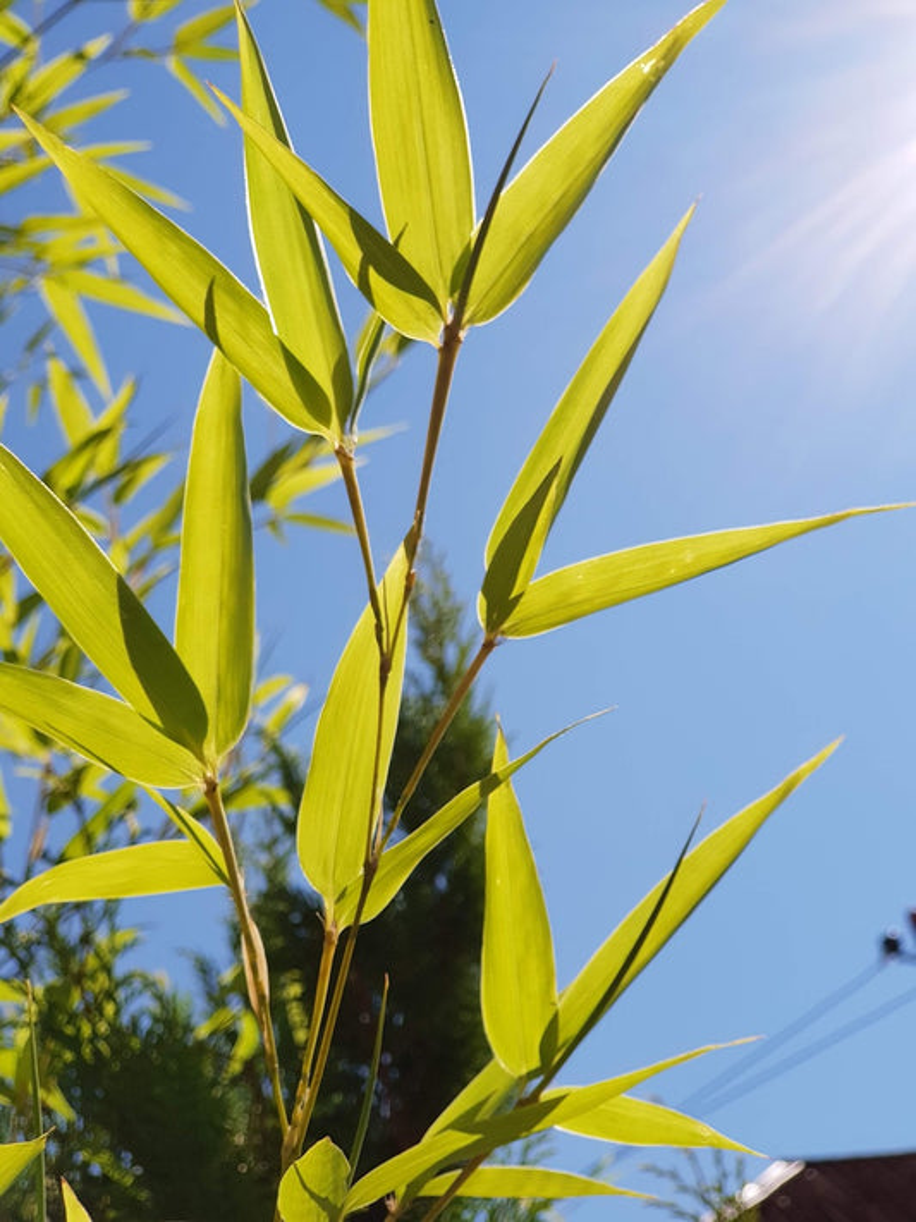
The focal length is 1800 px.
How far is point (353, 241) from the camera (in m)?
0.31
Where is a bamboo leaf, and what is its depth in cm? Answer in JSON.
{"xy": [567, 442], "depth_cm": 34.2}
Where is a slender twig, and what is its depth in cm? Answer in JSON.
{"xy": [250, 946], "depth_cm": 33.9}
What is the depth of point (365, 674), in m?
0.37
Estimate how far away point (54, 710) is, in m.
0.34
